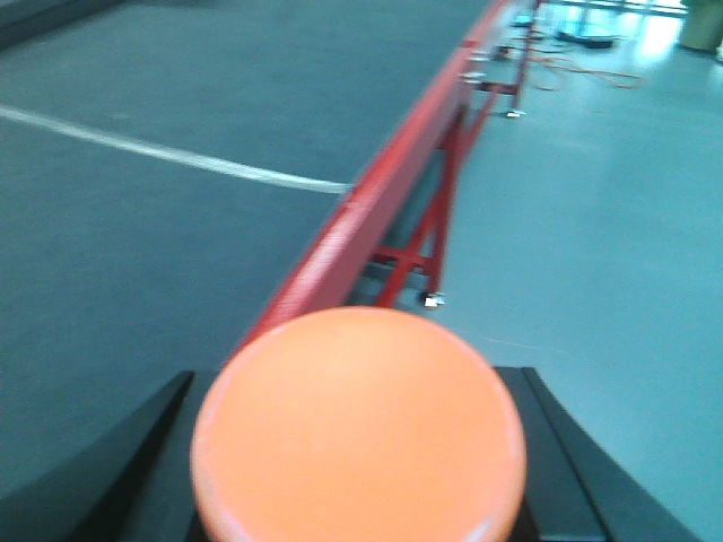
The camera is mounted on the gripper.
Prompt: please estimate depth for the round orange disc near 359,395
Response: Around 89 millimetres.

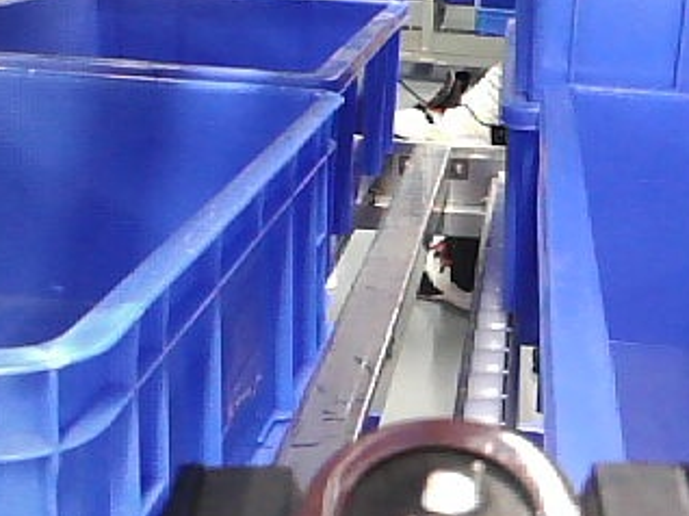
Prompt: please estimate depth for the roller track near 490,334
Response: Around 674 millimetres.

